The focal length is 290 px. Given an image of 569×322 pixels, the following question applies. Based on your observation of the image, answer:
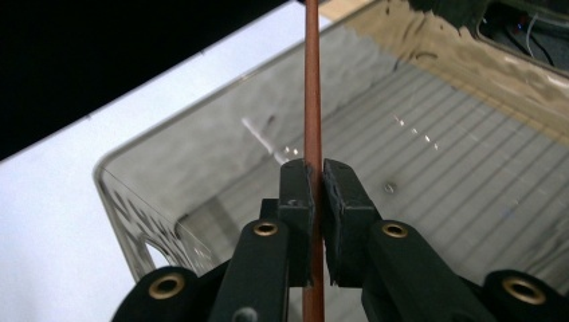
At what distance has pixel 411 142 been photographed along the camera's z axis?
0.675 feet

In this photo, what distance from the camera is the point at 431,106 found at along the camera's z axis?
0.22m

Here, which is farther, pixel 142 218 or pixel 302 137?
pixel 302 137

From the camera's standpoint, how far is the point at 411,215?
0.583ft

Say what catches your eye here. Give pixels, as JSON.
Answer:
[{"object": "thin copper-brown chopstick", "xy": [312, 86]}]

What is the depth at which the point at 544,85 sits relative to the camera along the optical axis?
197mm

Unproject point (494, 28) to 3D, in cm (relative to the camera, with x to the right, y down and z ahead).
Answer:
(86.4, -54.4, 119.0)

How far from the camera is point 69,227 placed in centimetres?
20.9

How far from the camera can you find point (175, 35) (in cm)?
33.6

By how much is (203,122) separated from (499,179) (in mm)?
185

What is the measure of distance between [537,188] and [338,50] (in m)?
0.15

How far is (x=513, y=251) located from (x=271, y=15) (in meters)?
0.30

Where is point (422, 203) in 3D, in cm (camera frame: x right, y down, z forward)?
(8.6, 2.6, 18.1)

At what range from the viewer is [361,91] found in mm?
238

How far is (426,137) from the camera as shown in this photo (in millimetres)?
207

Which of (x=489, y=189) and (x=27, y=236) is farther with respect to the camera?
(x=27, y=236)

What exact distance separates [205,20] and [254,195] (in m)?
0.25

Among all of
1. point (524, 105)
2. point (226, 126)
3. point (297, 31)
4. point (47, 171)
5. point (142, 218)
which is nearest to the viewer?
point (142, 218)
